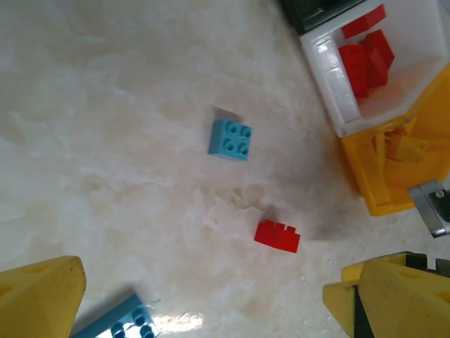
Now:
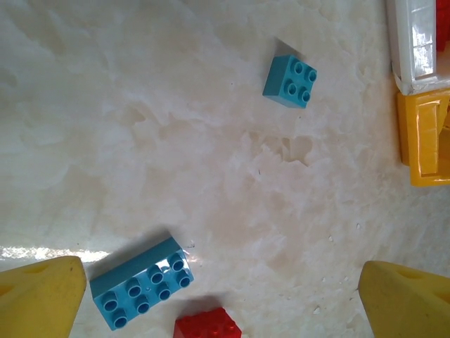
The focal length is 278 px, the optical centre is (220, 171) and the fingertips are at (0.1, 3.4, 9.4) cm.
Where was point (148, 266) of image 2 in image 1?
[111, 325]
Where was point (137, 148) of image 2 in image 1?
[95, 214]
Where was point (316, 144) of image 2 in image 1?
[268, 189]
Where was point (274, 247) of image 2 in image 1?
[244, 293]
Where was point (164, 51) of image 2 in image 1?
[113, 130]
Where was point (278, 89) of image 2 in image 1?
[218, 148]
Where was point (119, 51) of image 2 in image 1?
[72, 136]
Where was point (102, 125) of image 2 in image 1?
[60, 198]
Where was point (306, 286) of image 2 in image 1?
[286, 330]
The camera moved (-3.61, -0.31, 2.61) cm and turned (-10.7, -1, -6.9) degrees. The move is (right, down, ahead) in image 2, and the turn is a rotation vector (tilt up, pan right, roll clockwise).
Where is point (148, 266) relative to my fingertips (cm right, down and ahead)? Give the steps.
Same point in image 1: (111, 325)
Lens distortion: small
Without the rotation = (111, 325) rotated by (10.7, 1, 6.9) degrees = (111, 250)
Shift in x = 111 - 148 = -37 px
Pixels from centre = 111 - 220 = -109 px
Depth = (focal length × move right - pixels from centre × move ahead) / shift = (278 × (-3.61) - (-109) × 2.61) / (-37) = (-1003.58 - (-284.49)) / (-37) = -719.09 / (-37) = 19.4 cm
Right of the camera = (x - centre x) × depth / focal length = (148 - 220) × 19.4 / 278 = -5.0 cm
Down from the camera = (y - centre y) × depth / focal length = (266 - 171) × 19.4 / 278 = 6.6 cm
Offset = (right, down, depth) - fingertips = (-5.0, 6.6, 19.4) - (0.1, 3.4, 9.4) = (-5.1, 3.2, 10.0) cm
Would the fingertips close on that exact spot? no
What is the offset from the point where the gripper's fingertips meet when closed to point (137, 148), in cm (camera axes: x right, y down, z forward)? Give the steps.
Same point in image 1: (95, 214)
Lens distortion: small
Without the rotation = (95, 214) rotated by (10.7, 1, 6.9) degrees = (100, 147)
Shift in x = 100 - 137 = -37 px
Pixels from centre = 100 - 220 = -120 px
Depth = (focal length × move right - pixels from centre × move ahead) / shift = (278 × (-3.61) - (-120) × 2.61) / (-37) = (-1003.58 - (-313.2)) / (-37) = -690.38 / (-37) = 18.7 cm
Right of the camera = (x - centre x) × depth / focal length = (137 - 220) × 18.7 / 278 = -5.6 cm
Down from the camera = (y - centre y) × depth / focal length = (148 - 171) × 18.7 / 278 = -1.5 cm
Offset = (right, down, depth) - fingertips = (-5.6, -1.5, 18.7) - (0.1, 3.4, 9.4) = (-5.7, -4.9, 9.3) cm
Would the fingertips close on that exact spot? no
